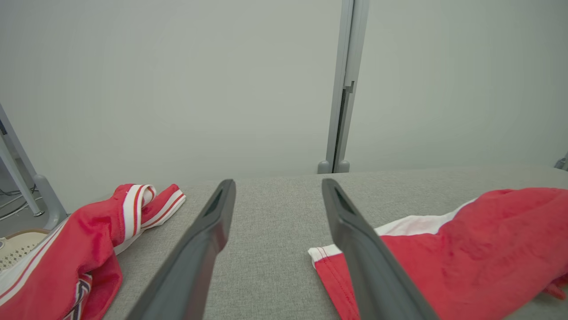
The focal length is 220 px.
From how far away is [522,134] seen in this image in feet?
2.583

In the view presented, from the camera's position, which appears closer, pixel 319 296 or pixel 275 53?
pixel 319 296

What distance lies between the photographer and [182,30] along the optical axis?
0.547m

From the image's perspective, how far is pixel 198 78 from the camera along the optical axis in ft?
1.988

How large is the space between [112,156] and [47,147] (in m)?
0.195

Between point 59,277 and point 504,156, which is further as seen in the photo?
point 504,156

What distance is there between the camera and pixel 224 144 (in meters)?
0.706

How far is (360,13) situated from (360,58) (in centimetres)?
11.3

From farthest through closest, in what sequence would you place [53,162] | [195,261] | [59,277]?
[53,162] > [59,277] > [195,261]

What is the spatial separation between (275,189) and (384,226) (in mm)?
192

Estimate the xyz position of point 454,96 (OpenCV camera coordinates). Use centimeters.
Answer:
(55.7, -24.2, 69.8)

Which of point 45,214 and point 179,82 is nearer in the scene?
point 179,82

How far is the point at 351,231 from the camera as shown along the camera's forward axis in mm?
76

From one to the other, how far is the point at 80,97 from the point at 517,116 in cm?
143.3

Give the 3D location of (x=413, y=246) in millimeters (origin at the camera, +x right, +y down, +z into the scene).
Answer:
(144, 85, 241)

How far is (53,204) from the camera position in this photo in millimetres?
721

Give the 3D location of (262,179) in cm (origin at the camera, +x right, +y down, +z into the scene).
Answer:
(-4.6, 1.9, 43.5)

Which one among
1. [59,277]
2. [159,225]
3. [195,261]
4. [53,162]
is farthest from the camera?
[53,162]

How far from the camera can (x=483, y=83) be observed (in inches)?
26.92

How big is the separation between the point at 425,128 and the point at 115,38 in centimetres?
96.5

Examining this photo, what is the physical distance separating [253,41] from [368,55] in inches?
12.96

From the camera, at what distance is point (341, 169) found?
0.794 m

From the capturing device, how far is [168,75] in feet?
1.943
